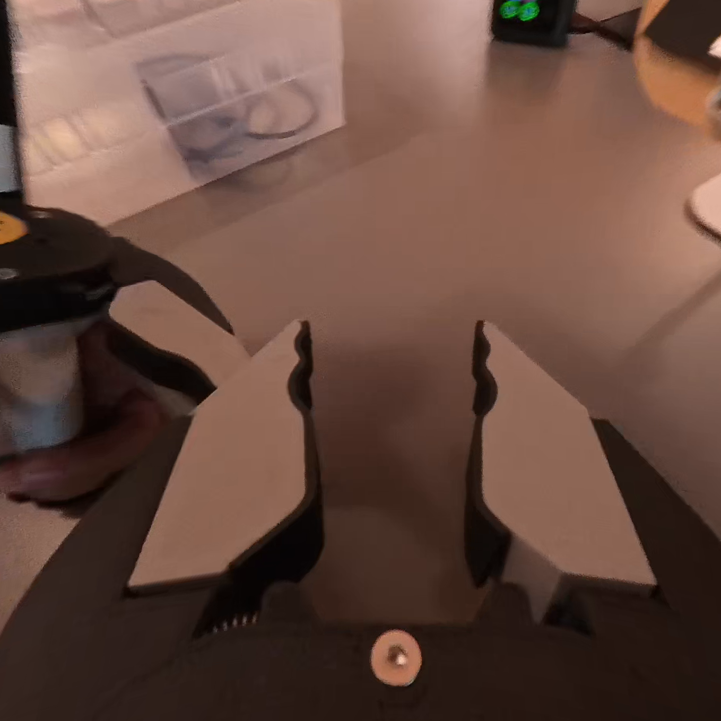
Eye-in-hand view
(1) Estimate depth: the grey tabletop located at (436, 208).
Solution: 30 cm
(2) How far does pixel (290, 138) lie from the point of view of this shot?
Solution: 35 cm
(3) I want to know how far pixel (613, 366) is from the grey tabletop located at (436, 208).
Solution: 16 cm
